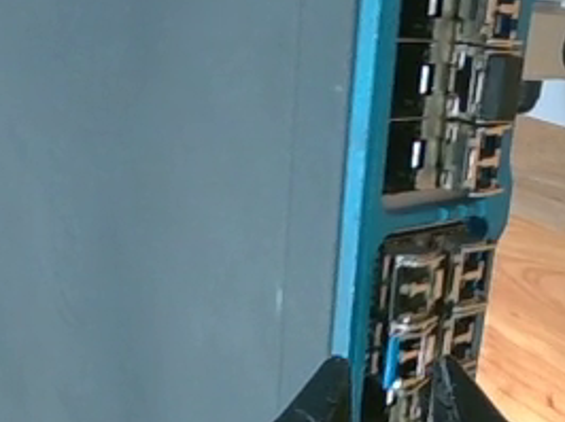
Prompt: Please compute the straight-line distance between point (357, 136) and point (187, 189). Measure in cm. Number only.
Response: 6.5

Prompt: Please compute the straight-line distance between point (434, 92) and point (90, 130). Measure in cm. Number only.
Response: 12.0

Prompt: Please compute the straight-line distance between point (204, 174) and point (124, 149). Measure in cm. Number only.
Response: 4.2

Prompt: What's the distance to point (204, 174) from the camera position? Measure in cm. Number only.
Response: 19.1

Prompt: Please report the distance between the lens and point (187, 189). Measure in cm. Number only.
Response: 19.9

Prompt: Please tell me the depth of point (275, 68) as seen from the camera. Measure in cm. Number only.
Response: 16.3

